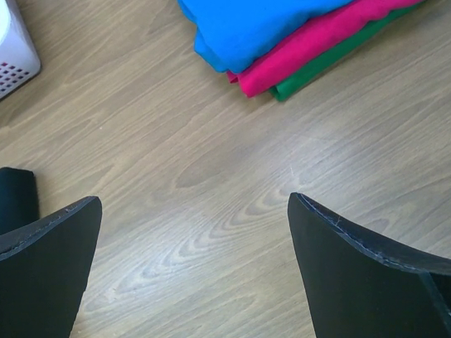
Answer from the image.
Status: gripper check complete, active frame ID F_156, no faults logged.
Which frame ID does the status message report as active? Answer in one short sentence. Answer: The active frame ID is F_156.
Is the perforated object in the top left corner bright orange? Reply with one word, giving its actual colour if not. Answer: White
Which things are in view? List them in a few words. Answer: Folded cloths, perforated container, dark object, gripper fingers, wood-look surface
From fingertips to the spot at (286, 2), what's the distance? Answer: about 9 inches
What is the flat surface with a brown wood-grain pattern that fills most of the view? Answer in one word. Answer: Floor
